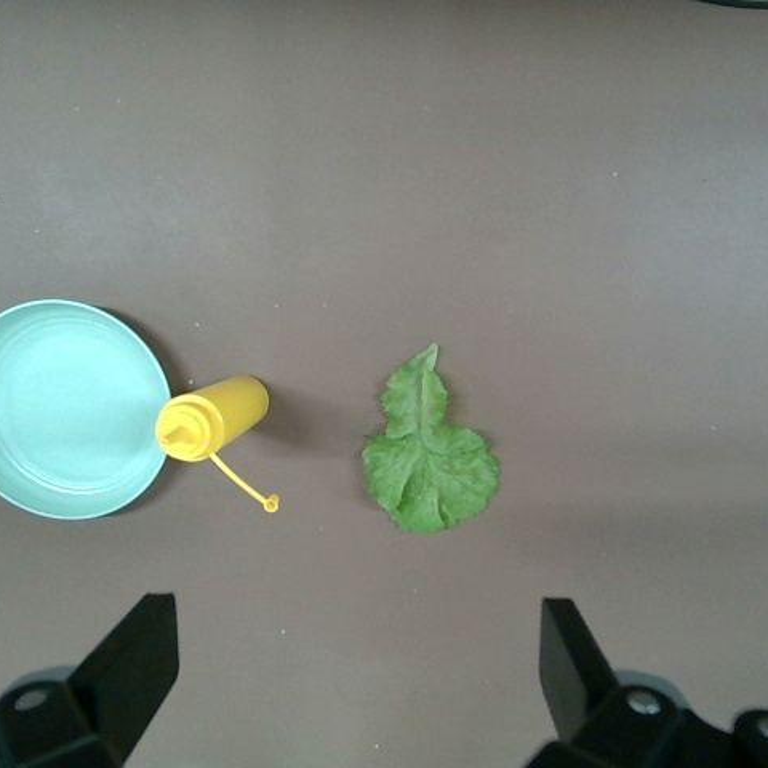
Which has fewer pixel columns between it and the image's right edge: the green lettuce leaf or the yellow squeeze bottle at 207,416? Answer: the green lettuce leaf
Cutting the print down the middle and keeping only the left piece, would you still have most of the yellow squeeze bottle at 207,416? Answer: yes
